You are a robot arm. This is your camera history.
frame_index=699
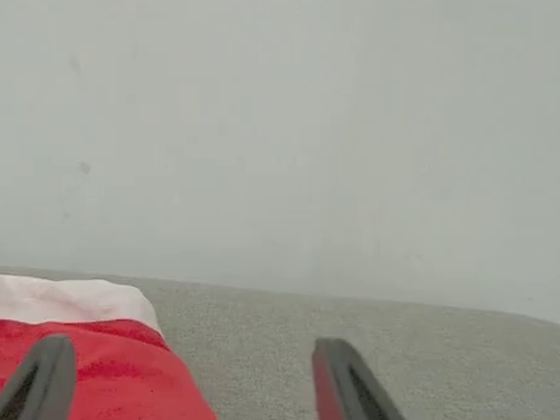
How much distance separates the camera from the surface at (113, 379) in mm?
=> Approximately 283 mm.
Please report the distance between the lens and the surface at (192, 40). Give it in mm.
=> Approximately 511 mm.
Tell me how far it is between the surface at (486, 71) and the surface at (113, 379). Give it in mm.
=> Approximately 403 mm.
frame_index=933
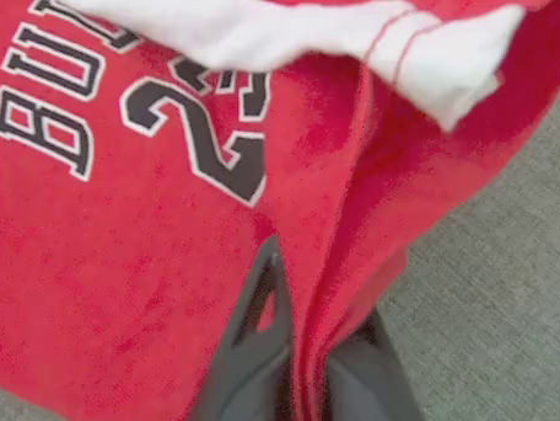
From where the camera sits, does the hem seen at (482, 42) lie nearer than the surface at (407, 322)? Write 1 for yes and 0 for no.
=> 1
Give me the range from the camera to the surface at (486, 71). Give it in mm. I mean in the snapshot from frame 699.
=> Approximately 543 mm.
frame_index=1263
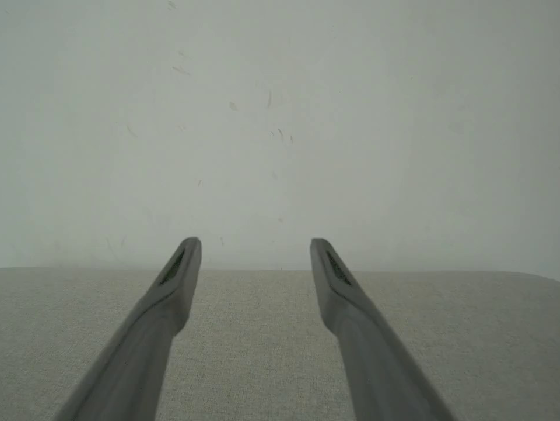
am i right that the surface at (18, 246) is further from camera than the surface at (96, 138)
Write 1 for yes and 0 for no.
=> 1
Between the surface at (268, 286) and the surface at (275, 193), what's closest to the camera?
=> The surface at (268, 286).
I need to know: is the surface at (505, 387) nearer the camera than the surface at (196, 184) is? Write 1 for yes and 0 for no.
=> 1
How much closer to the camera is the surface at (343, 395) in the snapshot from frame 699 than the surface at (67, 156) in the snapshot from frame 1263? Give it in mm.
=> 446 mm.
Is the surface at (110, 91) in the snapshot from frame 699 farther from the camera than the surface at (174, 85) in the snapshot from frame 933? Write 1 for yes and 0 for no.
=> 1
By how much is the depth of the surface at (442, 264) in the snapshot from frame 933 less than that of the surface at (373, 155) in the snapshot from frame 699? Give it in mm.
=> 398 mm.
